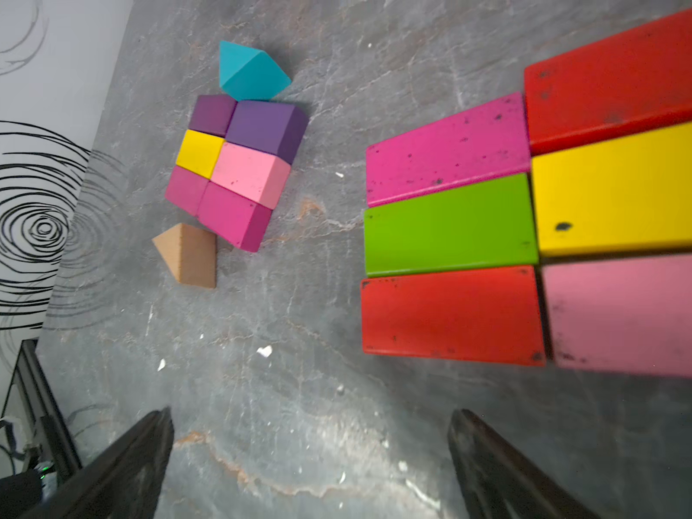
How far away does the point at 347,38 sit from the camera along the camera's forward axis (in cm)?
17.7

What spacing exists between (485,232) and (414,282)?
29mm

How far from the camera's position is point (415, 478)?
11.8 centimetres

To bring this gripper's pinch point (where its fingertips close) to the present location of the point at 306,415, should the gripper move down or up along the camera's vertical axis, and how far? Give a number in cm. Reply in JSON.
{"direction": "down", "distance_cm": 2.4}

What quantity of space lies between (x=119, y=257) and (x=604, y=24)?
15.62 inches

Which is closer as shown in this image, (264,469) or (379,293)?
(379,293)

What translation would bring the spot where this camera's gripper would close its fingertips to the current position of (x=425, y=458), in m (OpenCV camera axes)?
(0.041, 0.022, 0.023)

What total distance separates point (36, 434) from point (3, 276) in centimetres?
26.5

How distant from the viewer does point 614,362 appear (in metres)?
0.087

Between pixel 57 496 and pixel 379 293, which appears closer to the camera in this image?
pixel 57 496

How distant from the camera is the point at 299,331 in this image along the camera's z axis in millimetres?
157

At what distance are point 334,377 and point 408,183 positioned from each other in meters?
0.091

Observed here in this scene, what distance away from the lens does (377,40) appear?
0.542ft

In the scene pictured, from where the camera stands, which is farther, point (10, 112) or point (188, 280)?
point (10, 112)

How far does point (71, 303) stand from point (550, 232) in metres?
0.507

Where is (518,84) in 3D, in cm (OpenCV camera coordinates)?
(6.8, -6.6, 12.6)

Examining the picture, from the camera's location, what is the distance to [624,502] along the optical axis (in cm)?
9.2

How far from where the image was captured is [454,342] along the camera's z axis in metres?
0.106

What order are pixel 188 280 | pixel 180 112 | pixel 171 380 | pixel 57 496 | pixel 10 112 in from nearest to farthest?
pixel 57 496 → pixel 188 280 → pixel 171 380 → pixel 180 112 → pixel 10 112

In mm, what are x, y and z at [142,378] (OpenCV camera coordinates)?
(-174, 95, 229)

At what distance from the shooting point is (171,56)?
0.311 meters

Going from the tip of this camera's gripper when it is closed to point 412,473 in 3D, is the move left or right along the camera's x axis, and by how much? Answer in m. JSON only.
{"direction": "right", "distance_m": 0.037}

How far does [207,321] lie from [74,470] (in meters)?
0.239

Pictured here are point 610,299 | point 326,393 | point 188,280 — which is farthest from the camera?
point 188,280

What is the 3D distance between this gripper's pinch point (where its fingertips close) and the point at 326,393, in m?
0.050

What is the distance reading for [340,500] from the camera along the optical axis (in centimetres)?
13.1

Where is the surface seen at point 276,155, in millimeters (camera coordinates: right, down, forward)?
(-43, -59, 172)
